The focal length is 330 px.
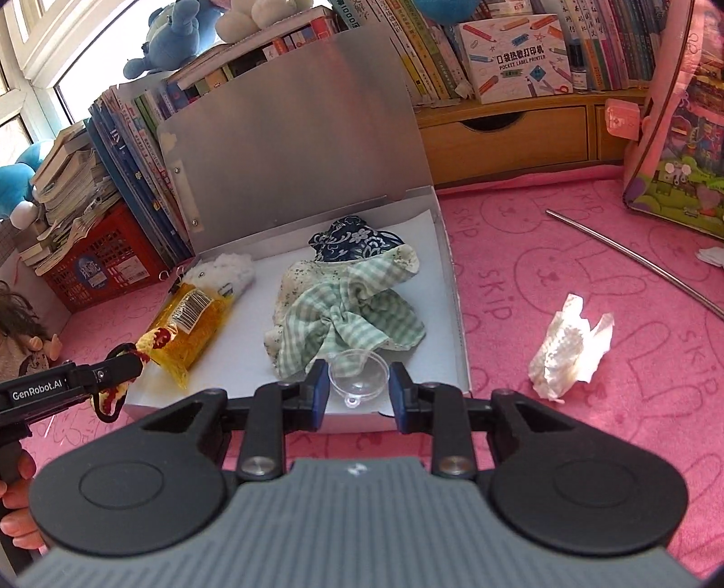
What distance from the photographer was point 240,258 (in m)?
0.344

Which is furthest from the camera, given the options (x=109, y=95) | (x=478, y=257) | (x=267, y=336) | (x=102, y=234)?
(x=102, y=234)

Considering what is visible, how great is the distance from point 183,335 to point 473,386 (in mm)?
237

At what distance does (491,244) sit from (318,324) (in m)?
0.167

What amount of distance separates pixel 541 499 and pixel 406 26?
0.433m

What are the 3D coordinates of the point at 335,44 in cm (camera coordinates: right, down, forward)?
(-2.4, -25.0, 28.0)

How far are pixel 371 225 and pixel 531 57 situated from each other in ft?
0.859

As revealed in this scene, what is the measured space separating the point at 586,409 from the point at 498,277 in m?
0.127

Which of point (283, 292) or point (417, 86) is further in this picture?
point (417, 86)

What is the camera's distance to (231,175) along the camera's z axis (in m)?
0.366

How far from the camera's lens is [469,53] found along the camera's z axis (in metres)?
0.274

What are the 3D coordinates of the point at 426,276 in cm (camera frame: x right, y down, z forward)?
(5.5, -0.9, 26.8)

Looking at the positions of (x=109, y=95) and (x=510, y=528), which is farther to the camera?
(x=109, y=95)

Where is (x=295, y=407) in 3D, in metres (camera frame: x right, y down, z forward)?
(-0.018, 0.035, 0.092)

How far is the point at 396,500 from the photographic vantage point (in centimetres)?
4.7

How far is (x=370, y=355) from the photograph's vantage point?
18.8 centimetres

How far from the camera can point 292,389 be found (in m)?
0.098

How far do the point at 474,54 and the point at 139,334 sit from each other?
51.6 cm

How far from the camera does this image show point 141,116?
34.1 cm

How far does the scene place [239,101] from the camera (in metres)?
0.327

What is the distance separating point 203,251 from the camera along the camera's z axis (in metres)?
0.410

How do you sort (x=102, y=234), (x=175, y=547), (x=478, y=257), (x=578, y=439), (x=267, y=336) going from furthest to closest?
(x=102, y=234)
(x=478, y=257)
(x=267, y=336)
(x=578, y=439)
(x=175, y=547)

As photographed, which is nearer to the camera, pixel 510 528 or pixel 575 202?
pixel 510 528
